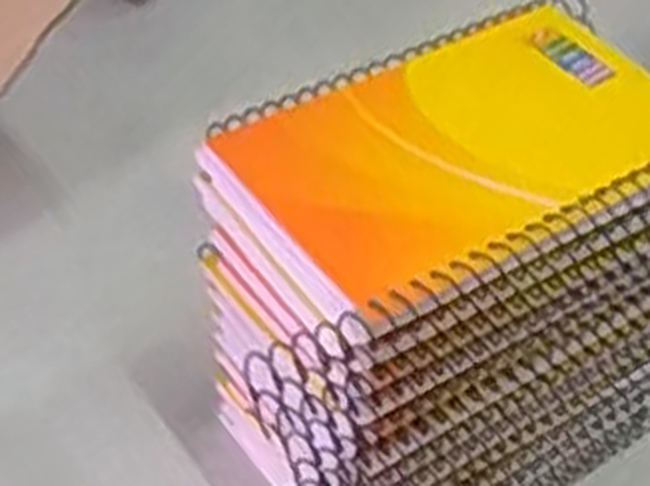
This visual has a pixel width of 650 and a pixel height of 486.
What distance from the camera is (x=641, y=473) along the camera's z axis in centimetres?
43.6

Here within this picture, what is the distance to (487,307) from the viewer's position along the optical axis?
336mm

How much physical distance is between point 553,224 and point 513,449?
9.1 centimetres

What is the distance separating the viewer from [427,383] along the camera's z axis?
34.1 cm

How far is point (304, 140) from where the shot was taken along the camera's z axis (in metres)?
0.36

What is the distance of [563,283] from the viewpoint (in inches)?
13.87

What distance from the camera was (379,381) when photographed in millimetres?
329

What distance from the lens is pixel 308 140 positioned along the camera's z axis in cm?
36.2

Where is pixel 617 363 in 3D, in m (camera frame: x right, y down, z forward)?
(0.092, 0.038, 0.400)

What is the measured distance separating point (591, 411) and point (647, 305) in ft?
0.14

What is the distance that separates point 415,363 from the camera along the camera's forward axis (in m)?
0.33

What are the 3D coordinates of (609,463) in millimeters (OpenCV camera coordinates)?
(98, 76, 436)

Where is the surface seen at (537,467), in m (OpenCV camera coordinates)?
(0.069, 0.073, 0.411)

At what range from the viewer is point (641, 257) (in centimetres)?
36.6

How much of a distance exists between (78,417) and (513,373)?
170 mm
